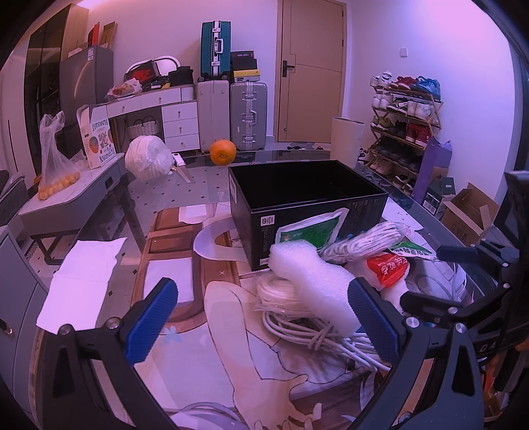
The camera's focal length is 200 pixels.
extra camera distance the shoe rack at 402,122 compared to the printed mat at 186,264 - 110 cm
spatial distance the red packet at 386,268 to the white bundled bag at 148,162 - 45 cm
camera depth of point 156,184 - 40 cm
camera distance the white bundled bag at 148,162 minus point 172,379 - 26 cm
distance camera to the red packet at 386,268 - 17 cm
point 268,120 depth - 224 cm
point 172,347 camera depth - 14 cm
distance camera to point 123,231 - 26 cm
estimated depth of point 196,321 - 16 cm
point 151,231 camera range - 26 cm
